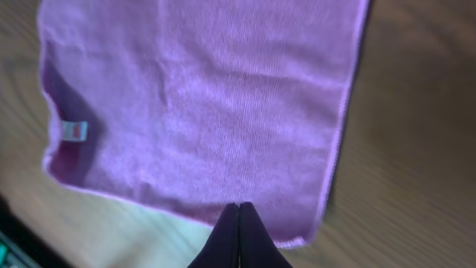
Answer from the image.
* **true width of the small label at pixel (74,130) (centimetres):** 2
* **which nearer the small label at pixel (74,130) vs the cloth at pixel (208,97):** cloth
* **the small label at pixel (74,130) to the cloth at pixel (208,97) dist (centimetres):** 16
